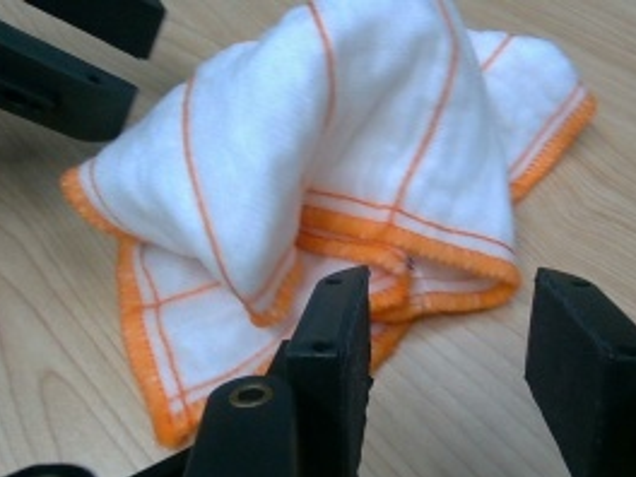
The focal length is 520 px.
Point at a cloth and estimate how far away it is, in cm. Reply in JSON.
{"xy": [287, 145], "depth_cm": 13.1}
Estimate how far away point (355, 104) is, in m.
0.143
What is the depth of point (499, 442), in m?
0.146
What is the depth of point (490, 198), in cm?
16.7
